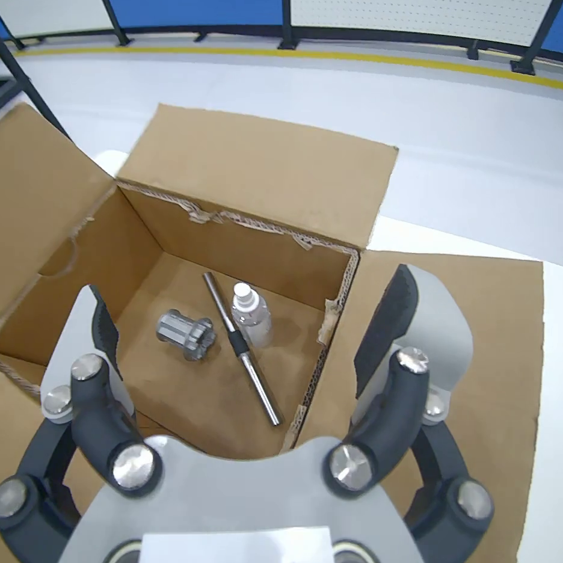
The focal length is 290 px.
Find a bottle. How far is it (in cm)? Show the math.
Position in the image: (250, 317)
Edges: (234, 321), (268, 308)
Apparent size = √((268 - 234)² + (321 - 308)²) = 36 px
True size ≈ 3.9 cm
Distance = focal length × true size / apparent size = 290 × 3.9 / 36 = 31.4 cm
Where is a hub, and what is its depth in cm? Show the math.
Position in the image: (183, 337)
Edges: (161, 315), (210, 346)
Apparent size = √((210 - 161)² + (346 - 315)²) = 58 px
True size ≈ 7.3 cm
Distance = focal length × true size / apparent size = 290 × 7.3 / 58 = 36.5 cm
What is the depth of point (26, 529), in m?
0.056
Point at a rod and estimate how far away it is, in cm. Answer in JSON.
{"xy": [240, 346], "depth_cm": 36.8}
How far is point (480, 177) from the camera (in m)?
1.239
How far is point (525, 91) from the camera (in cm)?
148.7
